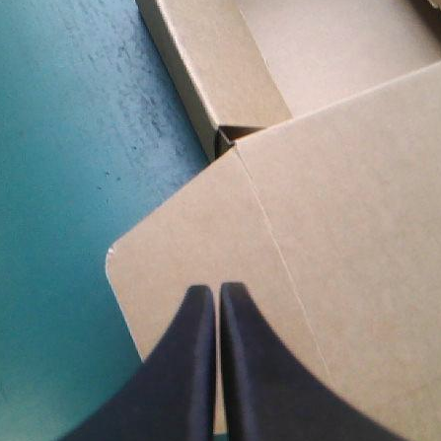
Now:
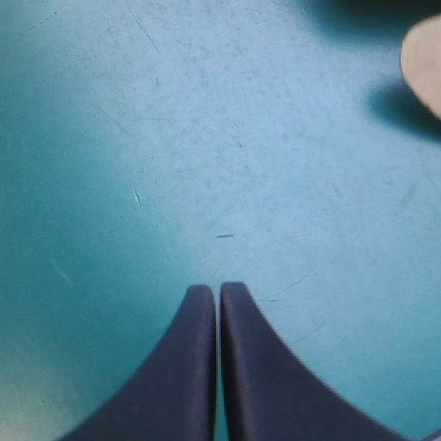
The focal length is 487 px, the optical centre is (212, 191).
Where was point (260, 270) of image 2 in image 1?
hidden
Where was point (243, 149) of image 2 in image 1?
hidden
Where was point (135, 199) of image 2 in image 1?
hidden
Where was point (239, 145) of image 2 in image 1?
hidden
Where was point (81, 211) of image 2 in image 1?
hidden
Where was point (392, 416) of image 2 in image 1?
out of view
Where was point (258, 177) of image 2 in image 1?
hidden
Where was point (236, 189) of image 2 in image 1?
hidden
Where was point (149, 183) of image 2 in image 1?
hidden
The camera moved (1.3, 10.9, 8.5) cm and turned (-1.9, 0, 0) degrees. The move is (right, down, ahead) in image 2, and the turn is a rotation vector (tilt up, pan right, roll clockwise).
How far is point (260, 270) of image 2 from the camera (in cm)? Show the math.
Same point in image 1: hidden, so can't triangulate
Depth by eye ≈ 24.4 cm
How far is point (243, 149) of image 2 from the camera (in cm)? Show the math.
Same point in image 1: hidden, so can't triangulate
Depth by eye ≈ 26.1 cm
